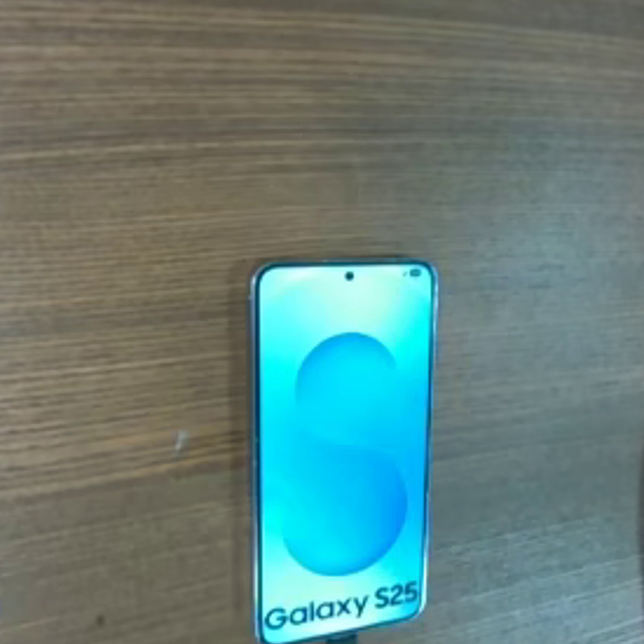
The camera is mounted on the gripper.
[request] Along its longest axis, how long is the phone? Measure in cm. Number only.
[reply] 14.4
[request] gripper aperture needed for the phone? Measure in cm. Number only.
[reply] 6.9
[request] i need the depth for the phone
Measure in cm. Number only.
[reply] 27.3
